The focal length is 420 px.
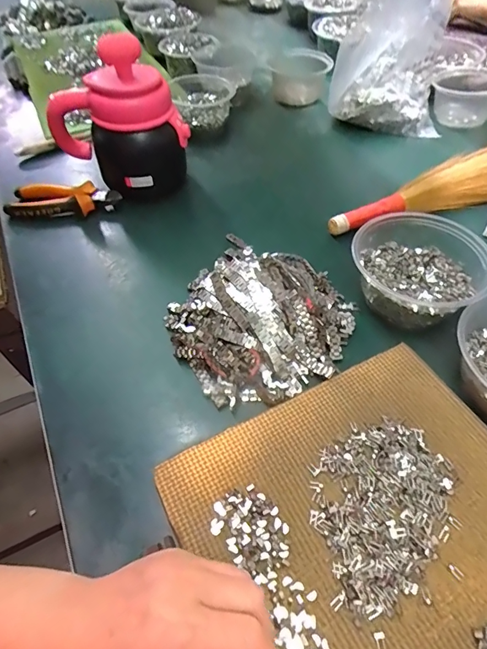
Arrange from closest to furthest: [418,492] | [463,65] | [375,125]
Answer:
1. [418,492]
2. [375,125]
3. [463,65]

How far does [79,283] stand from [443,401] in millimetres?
388

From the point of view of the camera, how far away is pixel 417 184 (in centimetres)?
53.1

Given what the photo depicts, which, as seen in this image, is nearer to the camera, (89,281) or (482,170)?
(89,281)

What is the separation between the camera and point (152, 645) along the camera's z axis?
20.6cm

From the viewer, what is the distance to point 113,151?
0.514 meters

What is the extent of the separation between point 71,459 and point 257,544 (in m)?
0.166

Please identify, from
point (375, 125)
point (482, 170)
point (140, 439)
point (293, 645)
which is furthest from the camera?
point (375, 125)

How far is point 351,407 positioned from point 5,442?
107.1 cm

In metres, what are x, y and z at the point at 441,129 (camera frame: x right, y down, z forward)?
(0.321, -0.316, 0.672)

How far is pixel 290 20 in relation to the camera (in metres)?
0.965

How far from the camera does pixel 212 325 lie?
0.400 metres

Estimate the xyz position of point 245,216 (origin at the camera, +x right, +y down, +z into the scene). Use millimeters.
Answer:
(3, -144, 552)

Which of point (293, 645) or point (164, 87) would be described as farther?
point (164, 87)

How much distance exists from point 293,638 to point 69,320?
1.101ft

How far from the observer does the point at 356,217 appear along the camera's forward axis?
0.513 meters

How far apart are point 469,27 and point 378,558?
1098mm

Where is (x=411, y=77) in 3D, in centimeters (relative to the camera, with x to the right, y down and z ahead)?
(26.7, -39.1, 65.9)

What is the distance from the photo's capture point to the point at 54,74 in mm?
781

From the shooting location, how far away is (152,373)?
15.77 inches

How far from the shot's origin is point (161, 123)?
50.3 centimetres

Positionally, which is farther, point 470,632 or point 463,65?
point 463,65

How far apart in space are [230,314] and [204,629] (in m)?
0.246
